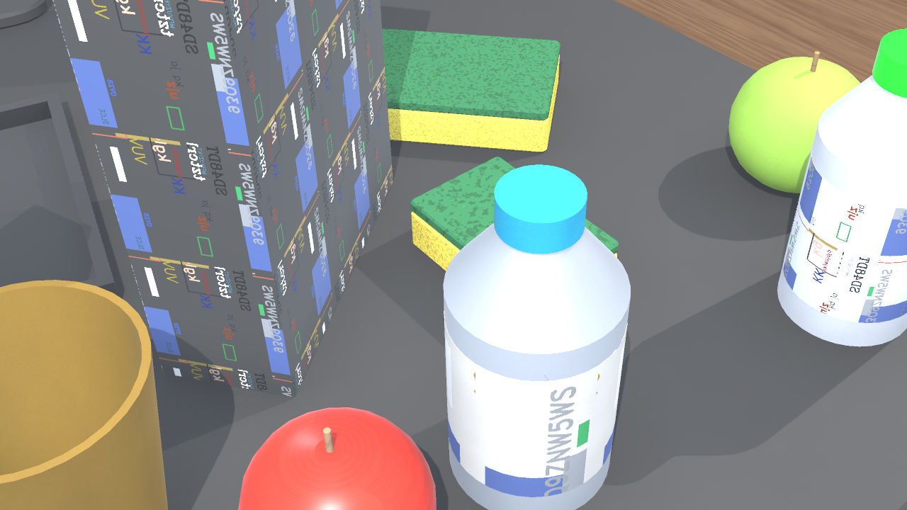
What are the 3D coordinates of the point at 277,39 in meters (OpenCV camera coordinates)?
(-0.062, -0.077, 0.387)

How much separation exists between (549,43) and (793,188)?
165 millimetres

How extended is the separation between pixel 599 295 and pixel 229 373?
7.15 inches

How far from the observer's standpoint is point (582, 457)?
0.401m

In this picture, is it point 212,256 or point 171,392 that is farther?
point 171,392

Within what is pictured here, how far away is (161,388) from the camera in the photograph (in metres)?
0.472

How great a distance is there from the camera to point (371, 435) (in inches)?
14.69

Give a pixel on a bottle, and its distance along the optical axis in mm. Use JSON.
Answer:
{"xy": [534, 348], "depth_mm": 356}

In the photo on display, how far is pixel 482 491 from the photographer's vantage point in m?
0.417

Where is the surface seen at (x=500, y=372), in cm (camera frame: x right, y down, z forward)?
(1.6, 4.0, 36.6)

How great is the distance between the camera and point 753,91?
1.761 ft

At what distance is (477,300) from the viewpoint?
362 millimetres

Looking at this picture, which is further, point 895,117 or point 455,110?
point 455,110

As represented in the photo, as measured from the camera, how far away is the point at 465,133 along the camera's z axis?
58.9 cm

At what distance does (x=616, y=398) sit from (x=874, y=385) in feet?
0.446

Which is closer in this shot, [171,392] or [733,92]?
[171,392]

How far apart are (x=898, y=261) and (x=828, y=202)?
0.038m

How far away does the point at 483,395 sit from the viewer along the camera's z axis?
1.244 ft
